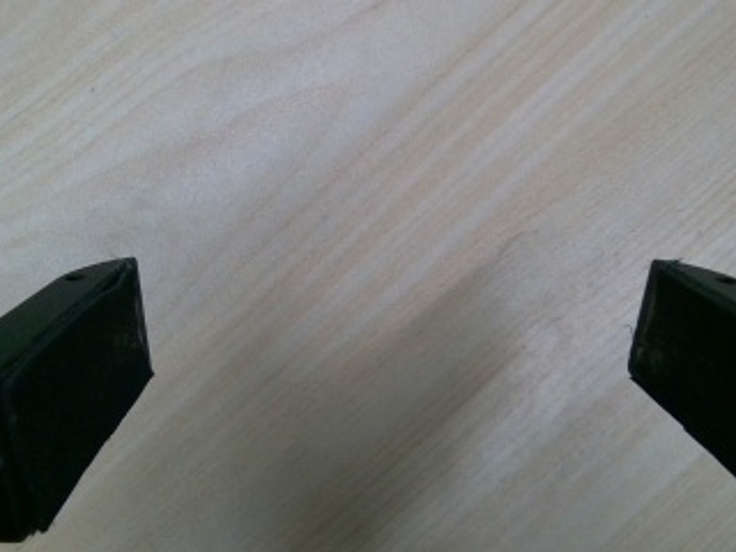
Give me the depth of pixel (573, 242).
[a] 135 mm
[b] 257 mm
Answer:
a
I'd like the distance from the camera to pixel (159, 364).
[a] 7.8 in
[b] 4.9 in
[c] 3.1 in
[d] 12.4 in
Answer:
b
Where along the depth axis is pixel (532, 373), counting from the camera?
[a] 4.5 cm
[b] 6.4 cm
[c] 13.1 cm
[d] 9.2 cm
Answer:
c
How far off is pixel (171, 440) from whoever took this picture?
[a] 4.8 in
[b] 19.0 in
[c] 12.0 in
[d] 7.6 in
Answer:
a
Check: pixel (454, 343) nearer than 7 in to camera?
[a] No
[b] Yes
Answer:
b
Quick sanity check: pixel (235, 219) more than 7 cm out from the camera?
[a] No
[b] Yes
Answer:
b
